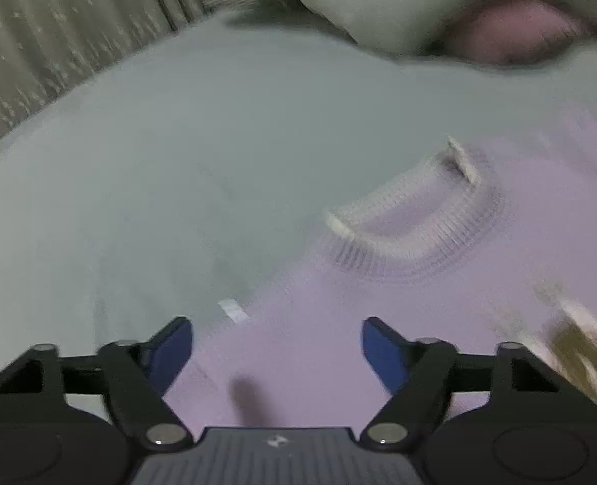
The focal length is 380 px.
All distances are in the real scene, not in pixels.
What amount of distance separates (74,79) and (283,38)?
1.744 meters

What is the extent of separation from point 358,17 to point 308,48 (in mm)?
125

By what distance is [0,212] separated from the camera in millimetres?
501

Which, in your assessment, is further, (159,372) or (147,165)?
(147,165)

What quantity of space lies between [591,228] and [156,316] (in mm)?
312

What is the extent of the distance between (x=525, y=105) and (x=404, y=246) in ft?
0.777

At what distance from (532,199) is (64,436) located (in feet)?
0.909

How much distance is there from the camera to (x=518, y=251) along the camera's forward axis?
8.08 inches

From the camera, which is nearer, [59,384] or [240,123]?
[59,384]

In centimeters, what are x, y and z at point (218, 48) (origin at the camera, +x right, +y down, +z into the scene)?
(-17.2, -42.7, 73.7)

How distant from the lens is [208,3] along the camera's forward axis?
186.8 centimetres

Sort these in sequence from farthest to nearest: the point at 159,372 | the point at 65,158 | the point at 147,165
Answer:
the point at 65,158 > the point at 147,165 > the point at 159,372

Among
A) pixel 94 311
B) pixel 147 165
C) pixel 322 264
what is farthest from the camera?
pixel 147 165

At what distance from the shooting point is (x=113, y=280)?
0.974 ft

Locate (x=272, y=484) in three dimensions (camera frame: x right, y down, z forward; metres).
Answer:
(-0.004, 0.037, 0.049)

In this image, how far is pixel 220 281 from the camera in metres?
0.264

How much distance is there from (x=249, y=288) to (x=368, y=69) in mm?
349

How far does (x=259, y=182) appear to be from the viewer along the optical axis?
336 mm

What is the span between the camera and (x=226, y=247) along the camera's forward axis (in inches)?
11.31

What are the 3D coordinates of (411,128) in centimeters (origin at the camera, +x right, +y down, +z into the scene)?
(10.8, -10.7, 33.5)

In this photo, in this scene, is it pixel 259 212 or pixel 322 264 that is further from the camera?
pixel 259 212

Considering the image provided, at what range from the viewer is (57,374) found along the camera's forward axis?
0.073 metres

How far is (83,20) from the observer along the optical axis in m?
1.572
